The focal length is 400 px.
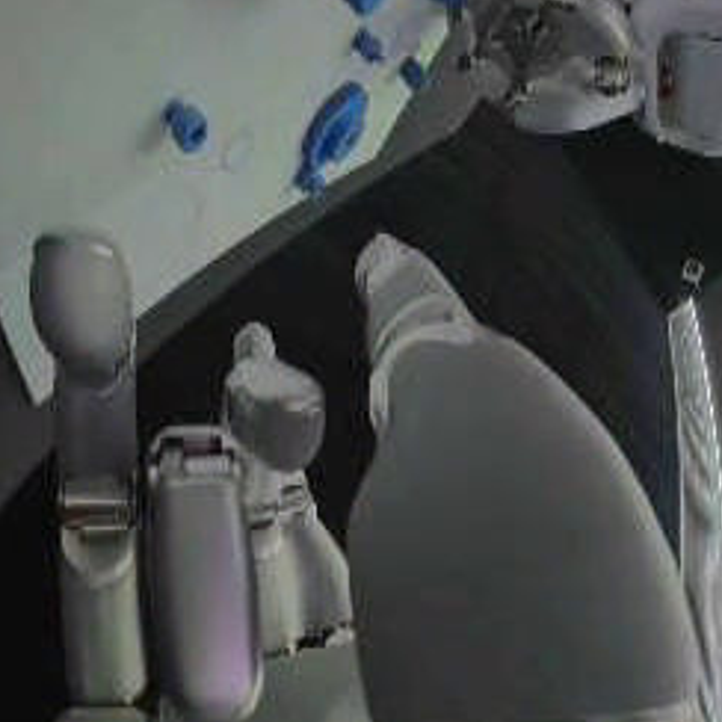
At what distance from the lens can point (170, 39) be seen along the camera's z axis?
108 millimetres

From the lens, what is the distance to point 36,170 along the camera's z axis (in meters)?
0.10

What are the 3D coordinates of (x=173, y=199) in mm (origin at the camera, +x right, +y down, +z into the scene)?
(-93, -66, 184)

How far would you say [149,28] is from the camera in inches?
3.86

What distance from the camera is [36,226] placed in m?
0.11

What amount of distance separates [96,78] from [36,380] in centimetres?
14.2

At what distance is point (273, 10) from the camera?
0.14 meters

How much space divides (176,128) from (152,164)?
0.085 ft

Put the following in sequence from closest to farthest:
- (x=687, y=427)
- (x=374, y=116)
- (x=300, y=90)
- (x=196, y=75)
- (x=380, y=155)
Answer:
(x=196, y=75) → (x=300, y=90) → (x=374, y=116) → (x=380, y=155) → (x=687, y=427)

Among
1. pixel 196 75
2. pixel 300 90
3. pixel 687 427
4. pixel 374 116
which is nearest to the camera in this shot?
pixel 196 75

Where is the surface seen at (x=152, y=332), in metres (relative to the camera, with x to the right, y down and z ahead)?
(-0.155, -0.019, 0.276)

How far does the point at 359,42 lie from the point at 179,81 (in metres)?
0.14

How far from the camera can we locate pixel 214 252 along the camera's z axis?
0.27 meters

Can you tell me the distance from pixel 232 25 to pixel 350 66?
13.6cm

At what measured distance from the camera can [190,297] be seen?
0.30m

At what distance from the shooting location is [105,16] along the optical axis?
8.2cm

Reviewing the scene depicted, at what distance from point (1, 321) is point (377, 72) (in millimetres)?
278

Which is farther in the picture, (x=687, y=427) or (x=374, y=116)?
(x=687, y=427)

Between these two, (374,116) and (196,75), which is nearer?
(196,75)

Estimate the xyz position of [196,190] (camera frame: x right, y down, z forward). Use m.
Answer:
(-0.087, -0.074, 0.198)

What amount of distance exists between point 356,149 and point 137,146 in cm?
28.1

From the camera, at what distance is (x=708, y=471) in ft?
4.77
